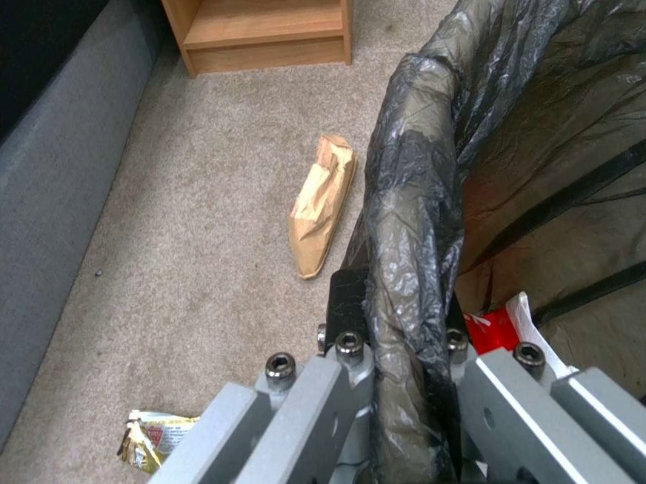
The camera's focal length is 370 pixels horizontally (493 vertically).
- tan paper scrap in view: Yes.
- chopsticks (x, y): No chopsticks in view.
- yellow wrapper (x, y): (152, 439)
